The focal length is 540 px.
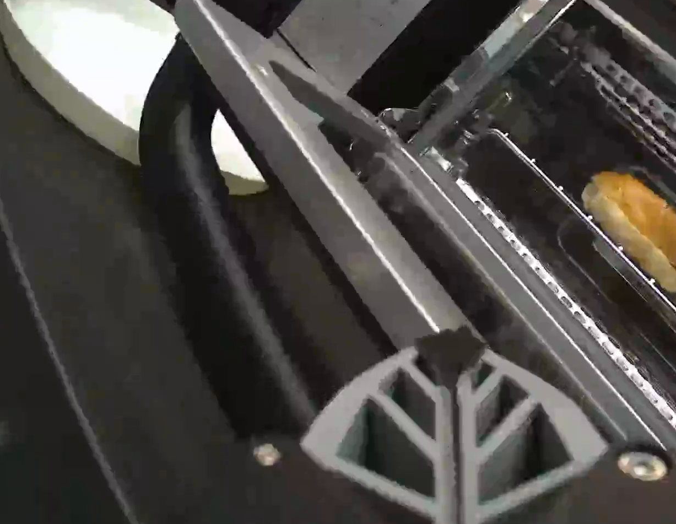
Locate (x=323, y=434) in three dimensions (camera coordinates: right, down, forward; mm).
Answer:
(-3, 26, 84)

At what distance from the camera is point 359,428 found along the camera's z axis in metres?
0.090

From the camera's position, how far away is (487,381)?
9.8 cm

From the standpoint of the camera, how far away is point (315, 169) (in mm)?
162

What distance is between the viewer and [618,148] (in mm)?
315

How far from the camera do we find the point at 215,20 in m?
0.197

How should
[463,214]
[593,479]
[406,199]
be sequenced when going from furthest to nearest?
[406,199] > [463,214] > [593,479]

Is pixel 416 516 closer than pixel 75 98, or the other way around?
pixel 416 516

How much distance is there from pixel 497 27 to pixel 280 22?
0.157 m

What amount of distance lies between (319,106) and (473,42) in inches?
5.97

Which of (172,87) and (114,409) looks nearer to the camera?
(114,409)

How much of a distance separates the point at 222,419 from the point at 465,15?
28.6 centimetres

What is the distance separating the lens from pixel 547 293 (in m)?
0.303

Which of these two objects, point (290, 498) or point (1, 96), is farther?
point (1, 96)

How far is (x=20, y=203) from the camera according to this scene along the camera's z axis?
0.611ft

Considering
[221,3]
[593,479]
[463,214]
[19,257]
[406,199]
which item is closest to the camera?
[593,479]

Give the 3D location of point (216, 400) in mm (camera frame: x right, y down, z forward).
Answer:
(-40, 44, 182)

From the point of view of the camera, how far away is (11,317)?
0.555ft

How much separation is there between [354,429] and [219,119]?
291mm

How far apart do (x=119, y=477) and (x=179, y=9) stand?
0.539 feet

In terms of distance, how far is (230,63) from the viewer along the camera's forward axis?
0.186m

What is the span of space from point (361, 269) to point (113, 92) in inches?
7.74

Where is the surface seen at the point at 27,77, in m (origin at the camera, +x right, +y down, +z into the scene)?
(-0.135, -0.076, 0.230)
